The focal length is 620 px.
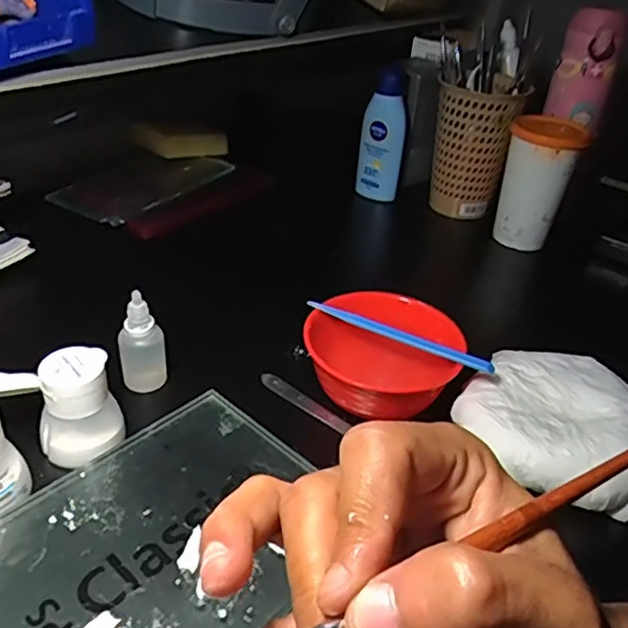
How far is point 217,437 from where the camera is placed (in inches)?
15.90

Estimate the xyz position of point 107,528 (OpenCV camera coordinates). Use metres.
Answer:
(-0.113, 0.118, 0.338)

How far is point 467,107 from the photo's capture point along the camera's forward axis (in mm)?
639

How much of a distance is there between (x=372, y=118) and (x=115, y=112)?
297mm

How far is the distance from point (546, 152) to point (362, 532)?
0.525 metres

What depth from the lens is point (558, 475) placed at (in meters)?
0.368

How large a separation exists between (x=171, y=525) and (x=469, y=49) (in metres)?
0.619

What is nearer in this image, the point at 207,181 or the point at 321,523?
the point at 321,523

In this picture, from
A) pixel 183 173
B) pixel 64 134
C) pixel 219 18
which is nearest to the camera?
pixel 219 18

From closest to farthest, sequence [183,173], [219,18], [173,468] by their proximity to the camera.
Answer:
[173,468], [219,18], [183,173]

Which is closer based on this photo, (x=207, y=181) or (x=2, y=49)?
(x=2, y=49)

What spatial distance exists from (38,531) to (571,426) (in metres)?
0.322

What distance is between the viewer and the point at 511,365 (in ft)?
1.432

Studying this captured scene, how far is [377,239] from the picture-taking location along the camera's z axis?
2.549 ft

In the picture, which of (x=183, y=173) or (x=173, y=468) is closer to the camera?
(x=173, y=468)

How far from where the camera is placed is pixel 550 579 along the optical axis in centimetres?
14.9

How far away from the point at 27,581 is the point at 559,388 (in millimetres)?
341

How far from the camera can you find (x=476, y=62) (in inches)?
27.00

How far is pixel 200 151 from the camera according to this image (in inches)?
30.81

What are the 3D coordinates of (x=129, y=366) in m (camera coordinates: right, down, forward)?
(-0.130, 0.037, 0.436)

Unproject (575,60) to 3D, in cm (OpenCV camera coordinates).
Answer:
(27.1, -26.2, 63.9)

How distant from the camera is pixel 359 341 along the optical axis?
0.455m
